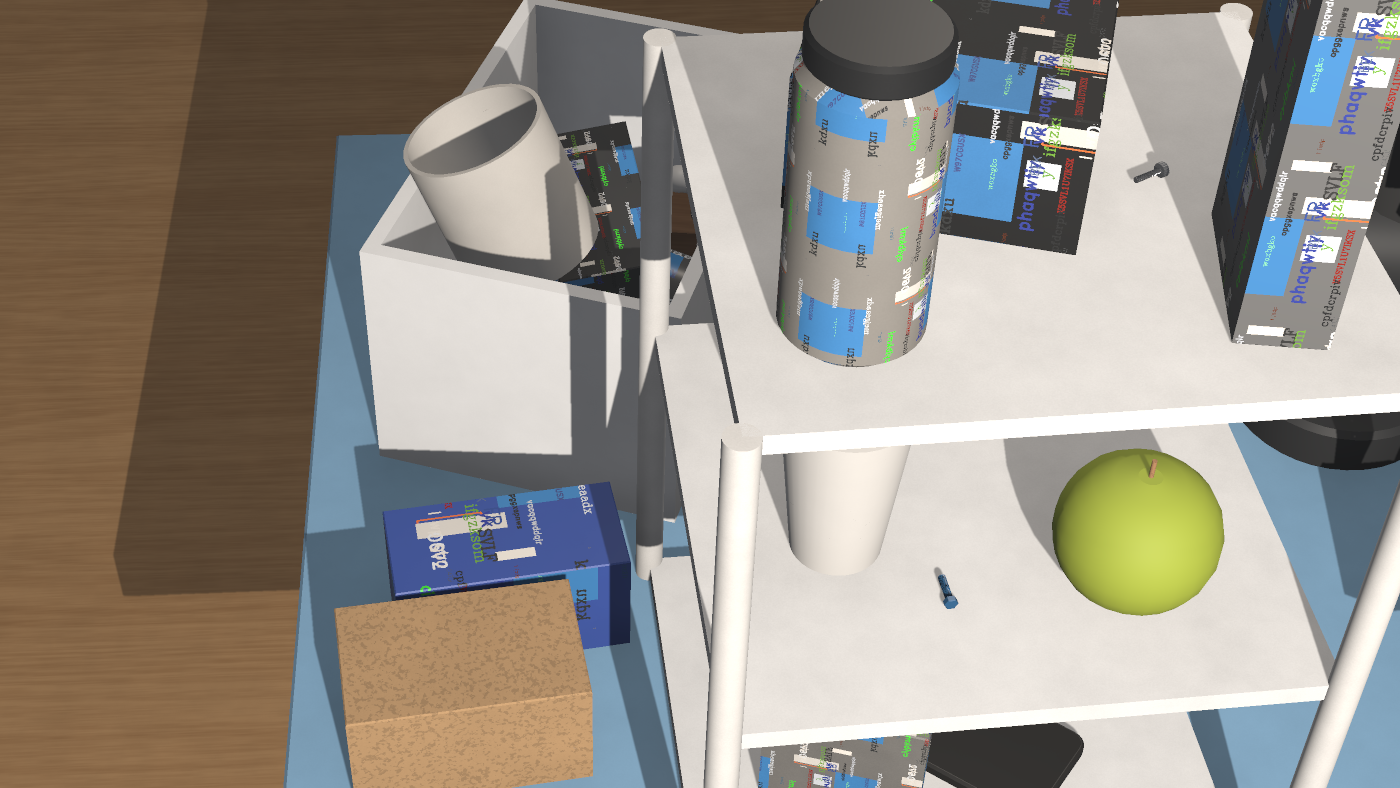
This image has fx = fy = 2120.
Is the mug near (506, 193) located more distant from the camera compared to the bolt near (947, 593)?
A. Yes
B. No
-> A. Yes
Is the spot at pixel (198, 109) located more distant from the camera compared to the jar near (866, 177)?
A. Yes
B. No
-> A. Yes
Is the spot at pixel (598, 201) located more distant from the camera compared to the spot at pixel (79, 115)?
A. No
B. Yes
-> A. No
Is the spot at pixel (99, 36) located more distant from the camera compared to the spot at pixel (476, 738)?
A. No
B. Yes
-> B. Yes
